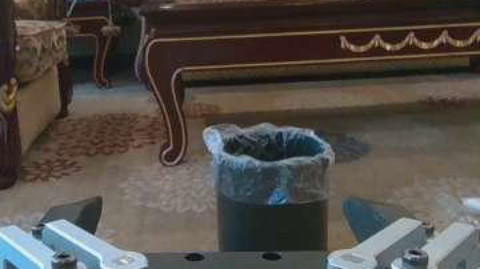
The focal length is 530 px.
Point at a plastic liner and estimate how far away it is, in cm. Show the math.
Position in the image: (286, 173)
Endpoints: (214, 164), (331, 164)
Apparent size = 331 - 214 = 117 px
True size: about 21.3 cm
Distance = focal length * true size / apparent size = 530 * 21.3 / 117 = 96.5 cm
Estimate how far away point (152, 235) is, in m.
1.240
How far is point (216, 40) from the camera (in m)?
1.632
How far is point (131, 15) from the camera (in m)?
3.032
